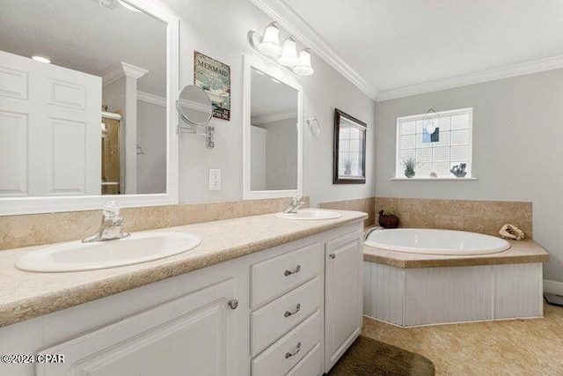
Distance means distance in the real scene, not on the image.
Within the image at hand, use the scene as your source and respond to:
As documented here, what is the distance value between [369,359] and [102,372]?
5.31ft

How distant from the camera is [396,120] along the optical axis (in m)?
3.64

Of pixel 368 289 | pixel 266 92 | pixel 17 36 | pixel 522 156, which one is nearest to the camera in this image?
pixel 17 36

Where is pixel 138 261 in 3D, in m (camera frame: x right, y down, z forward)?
(-0.37, 0.19, 0.69)

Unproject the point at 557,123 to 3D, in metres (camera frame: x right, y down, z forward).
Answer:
(2.76, -0.64, 2.67)

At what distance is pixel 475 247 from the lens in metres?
2.88

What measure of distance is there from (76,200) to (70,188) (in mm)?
47

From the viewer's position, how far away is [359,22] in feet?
6.88

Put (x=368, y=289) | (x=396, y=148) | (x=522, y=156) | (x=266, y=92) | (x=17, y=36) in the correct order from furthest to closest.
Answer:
1. (x=396, y=148)
2. (x=522, y=156)
3. (x=368, y=289)
4. (x=266, y=92)
5. (x=17, y=36)

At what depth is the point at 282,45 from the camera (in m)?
1.94

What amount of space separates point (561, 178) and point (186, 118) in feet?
11.5

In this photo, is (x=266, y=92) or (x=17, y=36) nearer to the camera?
(x=17, y=36)

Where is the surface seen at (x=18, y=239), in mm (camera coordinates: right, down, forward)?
(-858, 167, 874)

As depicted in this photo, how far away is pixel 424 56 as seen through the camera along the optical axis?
2654 millimetres

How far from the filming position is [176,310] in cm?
73

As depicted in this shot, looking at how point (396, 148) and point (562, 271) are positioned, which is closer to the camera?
point (562, 271)

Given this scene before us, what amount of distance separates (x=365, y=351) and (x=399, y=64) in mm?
2711

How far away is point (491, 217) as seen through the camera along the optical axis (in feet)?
9.80

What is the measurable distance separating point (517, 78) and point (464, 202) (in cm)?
141

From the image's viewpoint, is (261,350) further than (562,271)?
No

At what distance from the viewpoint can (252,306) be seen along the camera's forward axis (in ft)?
3.24

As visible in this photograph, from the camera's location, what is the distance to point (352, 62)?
280 centimetres

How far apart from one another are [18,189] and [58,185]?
10 centimetres
